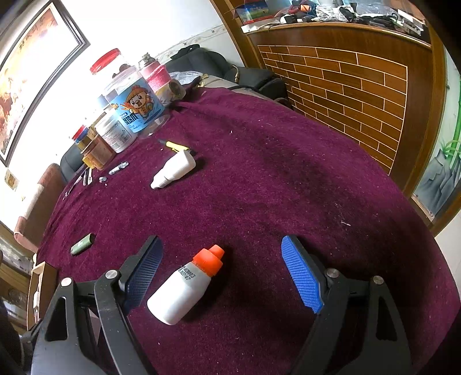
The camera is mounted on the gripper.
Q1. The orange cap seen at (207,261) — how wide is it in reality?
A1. 1.9 cm

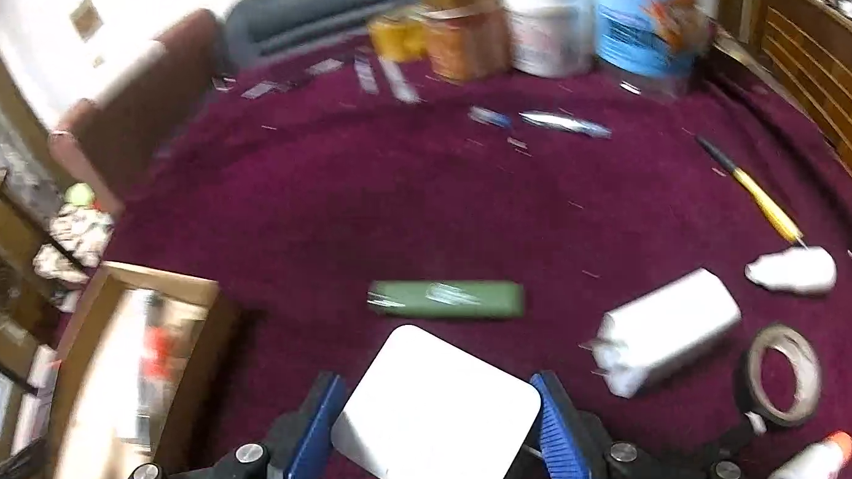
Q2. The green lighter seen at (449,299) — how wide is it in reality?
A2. 2.1 cm

